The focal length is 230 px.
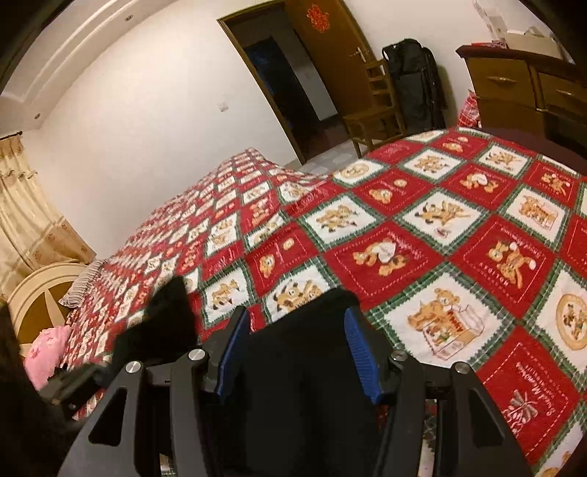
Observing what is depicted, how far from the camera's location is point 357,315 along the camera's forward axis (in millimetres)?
111

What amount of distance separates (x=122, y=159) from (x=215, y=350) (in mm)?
2572

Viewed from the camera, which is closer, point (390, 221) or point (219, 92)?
point (390, 221)

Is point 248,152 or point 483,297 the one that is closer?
point 483,297

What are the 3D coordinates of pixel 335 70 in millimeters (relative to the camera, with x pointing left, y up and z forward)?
(-422, 1965, 1816)

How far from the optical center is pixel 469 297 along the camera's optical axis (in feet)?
0.461

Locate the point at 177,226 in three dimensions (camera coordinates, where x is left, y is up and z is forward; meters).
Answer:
(0.437, 0.098, 0.748)

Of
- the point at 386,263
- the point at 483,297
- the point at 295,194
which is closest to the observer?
the point at 483,297

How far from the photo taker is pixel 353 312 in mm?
114

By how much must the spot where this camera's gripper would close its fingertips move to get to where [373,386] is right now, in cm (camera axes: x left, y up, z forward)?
(-2.6, -1.0, -6.4)

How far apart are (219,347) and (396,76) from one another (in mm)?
1945

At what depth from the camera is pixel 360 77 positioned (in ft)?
5.114

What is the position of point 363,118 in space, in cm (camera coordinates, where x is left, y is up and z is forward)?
(-51.7, 102.4, 144.7)

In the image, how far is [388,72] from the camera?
120.7cm

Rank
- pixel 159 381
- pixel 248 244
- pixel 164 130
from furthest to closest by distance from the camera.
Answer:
pixel 164 130 → pixel 248 244 → pixel 159 381

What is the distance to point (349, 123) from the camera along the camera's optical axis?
5.421ft

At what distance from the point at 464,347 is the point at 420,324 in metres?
0.041

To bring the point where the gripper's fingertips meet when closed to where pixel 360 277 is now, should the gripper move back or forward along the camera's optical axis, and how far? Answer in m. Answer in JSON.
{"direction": "forward", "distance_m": 0.080}

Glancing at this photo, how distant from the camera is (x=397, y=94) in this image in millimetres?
1302

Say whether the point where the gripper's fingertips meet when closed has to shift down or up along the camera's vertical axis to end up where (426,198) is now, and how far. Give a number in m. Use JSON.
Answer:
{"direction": "up", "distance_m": 0.107}

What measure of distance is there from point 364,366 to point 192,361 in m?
0.067

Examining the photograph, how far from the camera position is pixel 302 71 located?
10.138ft

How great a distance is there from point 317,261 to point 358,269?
0.167 feet

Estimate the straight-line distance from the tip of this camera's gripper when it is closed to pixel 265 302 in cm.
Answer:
13.4

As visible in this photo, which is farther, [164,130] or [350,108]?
[350,108]

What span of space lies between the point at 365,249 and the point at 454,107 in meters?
1.644

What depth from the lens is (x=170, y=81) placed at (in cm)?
152.4
